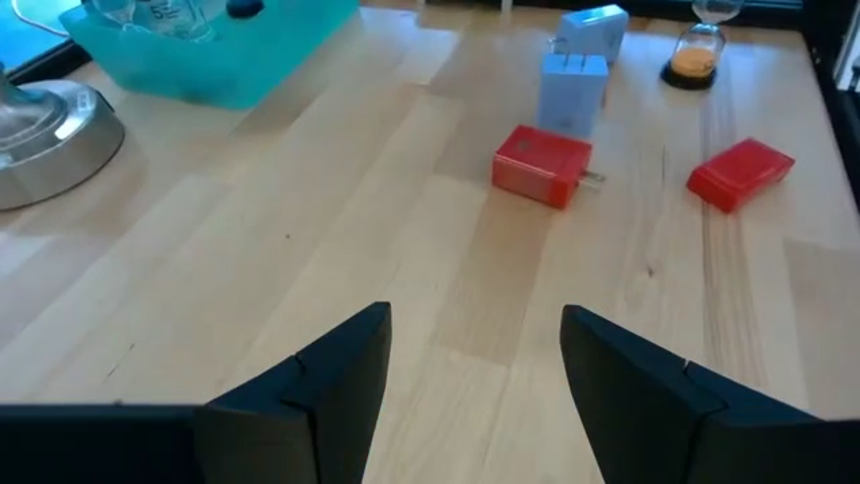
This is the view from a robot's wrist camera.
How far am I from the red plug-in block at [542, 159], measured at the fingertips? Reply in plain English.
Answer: Straight-line range from the fingertips to the red plug-in block at [542, 159]: 8.1 inches.
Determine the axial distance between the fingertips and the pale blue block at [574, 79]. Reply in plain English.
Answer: Ignoring sideways offset, the pale blue block at [574, 79] is ahead of the fingertips along the gripper's pointing direction by 9.2 inches.
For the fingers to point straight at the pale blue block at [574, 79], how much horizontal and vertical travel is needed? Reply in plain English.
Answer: The planar move that aligns the end effector with the pale blue block at [574, 79] is 3.5 inches right and 2.4 inches up.
